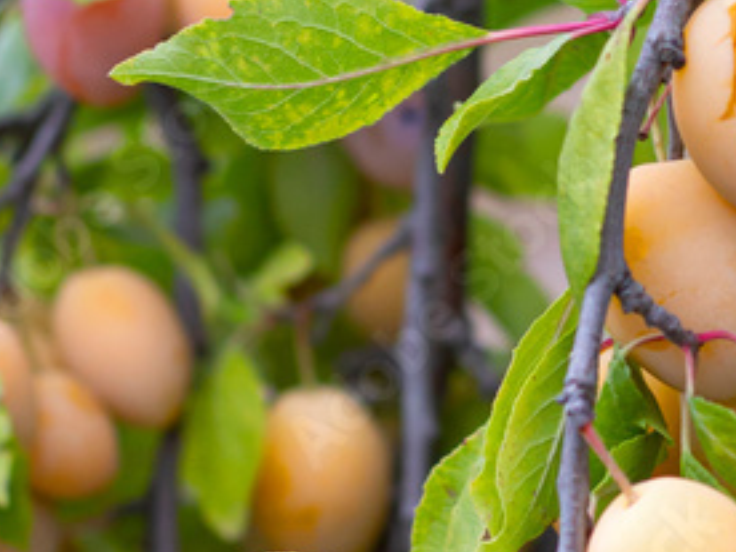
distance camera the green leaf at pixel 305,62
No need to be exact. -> Its depth is about 45 centimetres.
